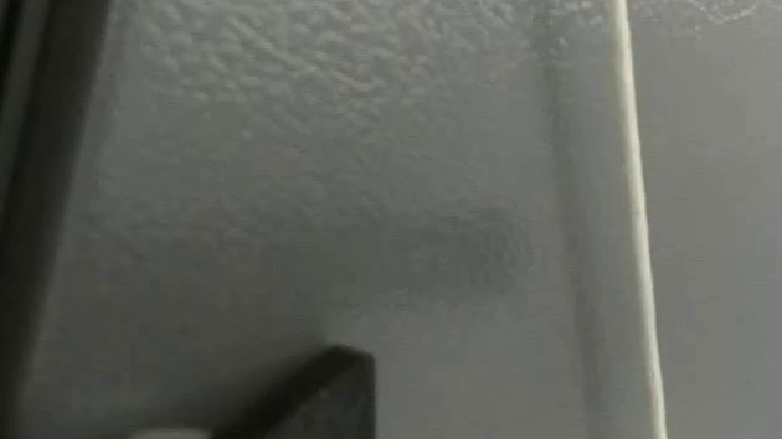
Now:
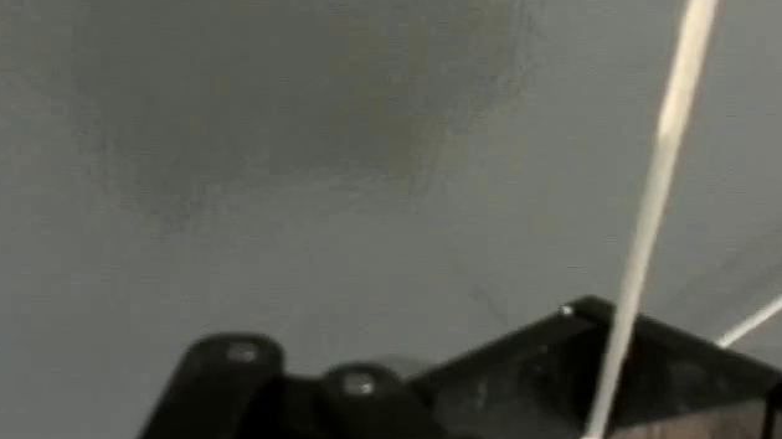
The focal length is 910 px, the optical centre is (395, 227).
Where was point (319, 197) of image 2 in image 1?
out of view
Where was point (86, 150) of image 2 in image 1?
out of view
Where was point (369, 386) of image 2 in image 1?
on the gripper
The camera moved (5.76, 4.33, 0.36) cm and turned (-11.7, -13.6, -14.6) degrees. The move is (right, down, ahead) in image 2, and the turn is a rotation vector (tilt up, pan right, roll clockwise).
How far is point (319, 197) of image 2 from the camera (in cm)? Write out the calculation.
In image 1: out of view, so can't triangulate
Estimated depth ≈ 17.4 cm
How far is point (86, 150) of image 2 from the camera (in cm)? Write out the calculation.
In image 1: out of view, so can't triangulate
Estimated depth ≈ 15.4 cm
